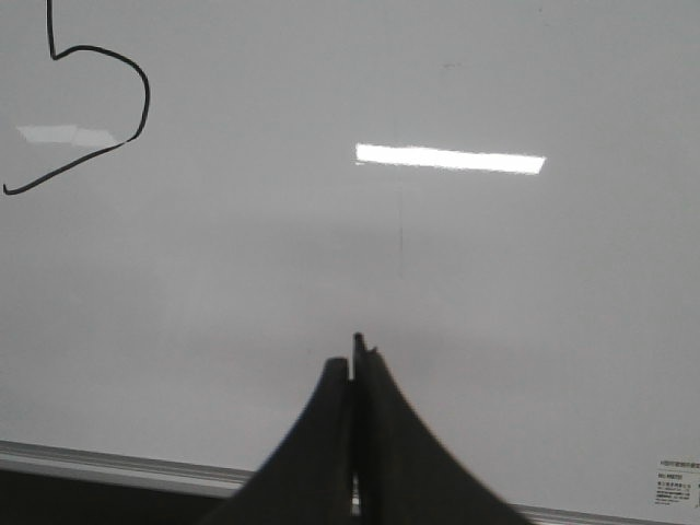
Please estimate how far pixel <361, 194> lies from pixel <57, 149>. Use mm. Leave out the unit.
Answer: 182
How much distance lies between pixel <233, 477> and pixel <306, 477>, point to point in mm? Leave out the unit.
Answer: 284
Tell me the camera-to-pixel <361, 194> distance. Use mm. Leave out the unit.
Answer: 302
